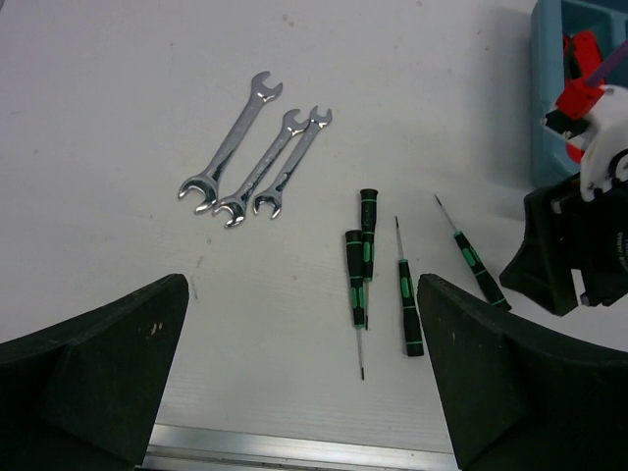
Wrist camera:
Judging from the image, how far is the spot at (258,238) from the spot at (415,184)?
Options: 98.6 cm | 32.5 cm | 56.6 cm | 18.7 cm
18.7 cm
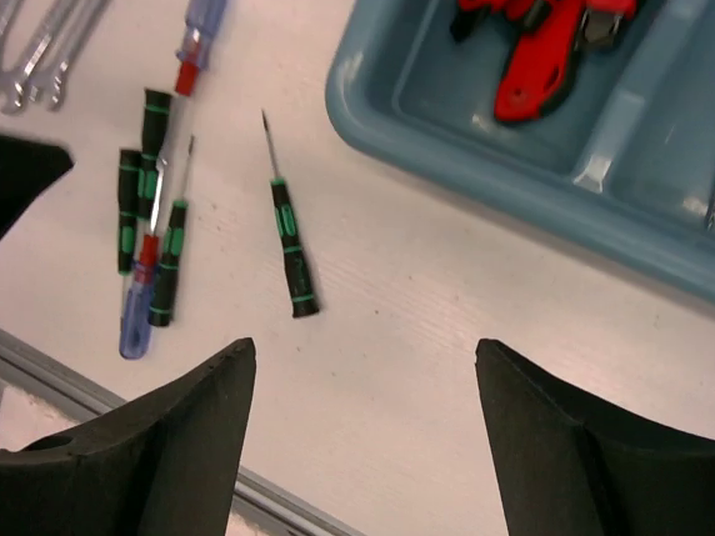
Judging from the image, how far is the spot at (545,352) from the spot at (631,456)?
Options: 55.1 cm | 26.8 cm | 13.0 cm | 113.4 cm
26.8 cm
